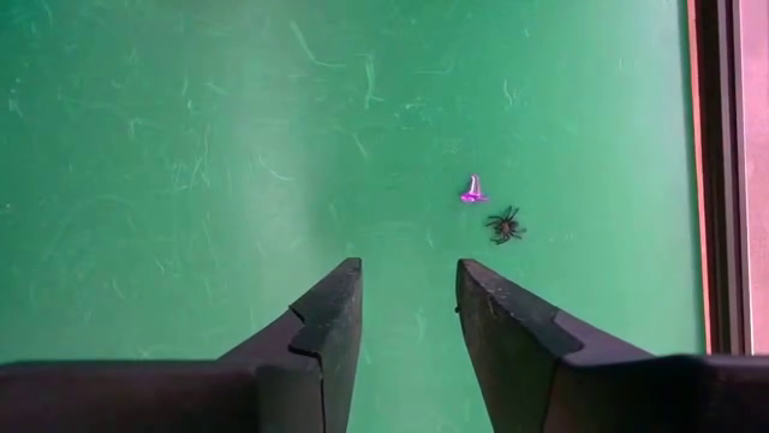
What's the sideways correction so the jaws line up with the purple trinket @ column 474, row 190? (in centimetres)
Right 6.3 centimetres.
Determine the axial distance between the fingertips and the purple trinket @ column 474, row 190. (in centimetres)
About 21.3 centimetres.
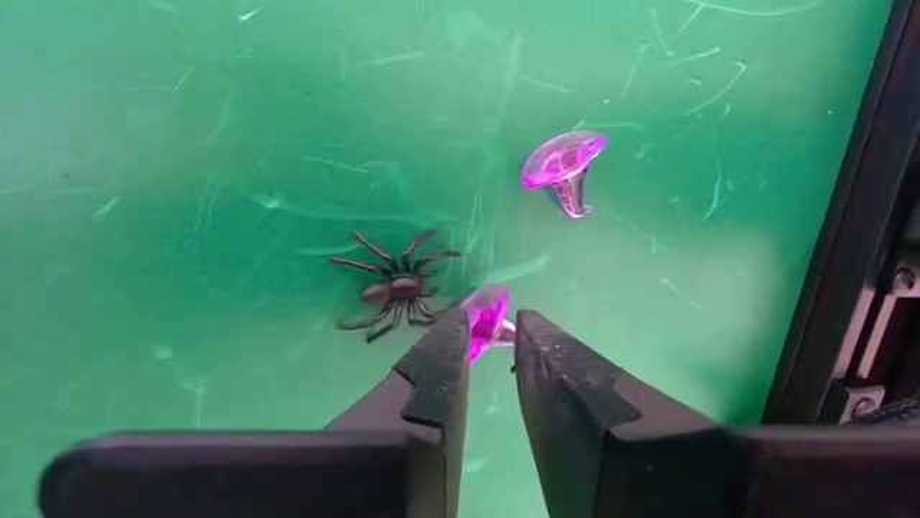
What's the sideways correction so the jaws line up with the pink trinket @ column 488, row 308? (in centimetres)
Left 0.3 centimetres.
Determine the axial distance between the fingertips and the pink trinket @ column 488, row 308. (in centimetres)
About 2.0 centimetres.
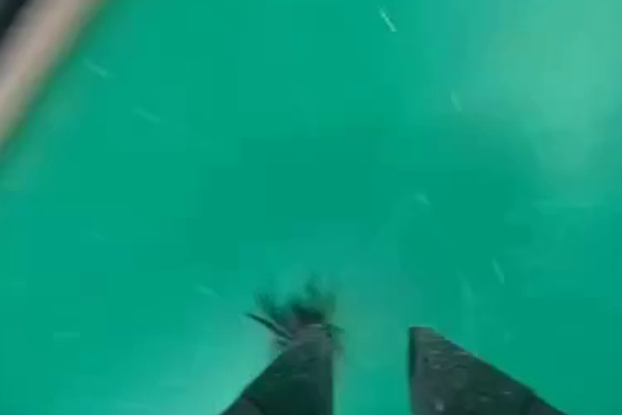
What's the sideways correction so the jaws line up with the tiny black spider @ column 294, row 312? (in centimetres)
Left 1.9 centimetres.
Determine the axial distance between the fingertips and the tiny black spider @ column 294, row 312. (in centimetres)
About 5.9 centimetres.
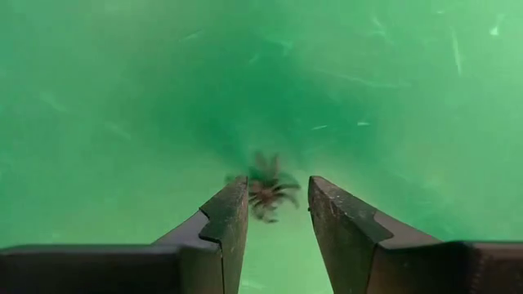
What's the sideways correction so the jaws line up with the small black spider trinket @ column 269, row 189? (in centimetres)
Left 0.7 centimetres.
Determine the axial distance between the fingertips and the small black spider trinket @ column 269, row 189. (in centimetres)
About 1.5 centimetres.
